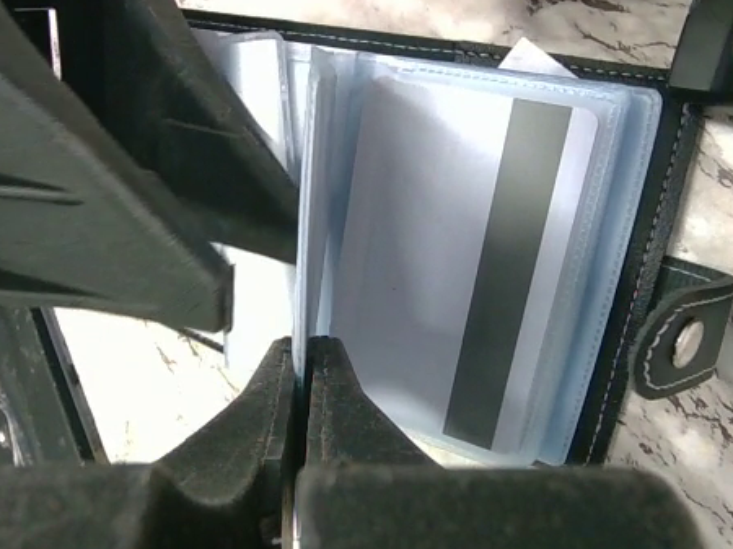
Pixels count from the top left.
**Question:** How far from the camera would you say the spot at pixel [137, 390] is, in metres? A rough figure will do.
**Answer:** Roughly 0.31 metres.

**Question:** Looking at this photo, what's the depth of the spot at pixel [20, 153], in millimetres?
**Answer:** Roughly 118 millimetres.

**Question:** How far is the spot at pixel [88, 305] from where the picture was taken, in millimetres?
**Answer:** Roughly 129 millimetres.

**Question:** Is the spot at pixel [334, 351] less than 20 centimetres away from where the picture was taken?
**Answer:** Yes.

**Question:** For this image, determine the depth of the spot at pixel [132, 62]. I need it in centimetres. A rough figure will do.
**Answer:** Roughly 16 centimetres.

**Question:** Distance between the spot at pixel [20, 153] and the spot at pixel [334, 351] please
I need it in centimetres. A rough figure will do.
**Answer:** Roughly 7 centimetres.

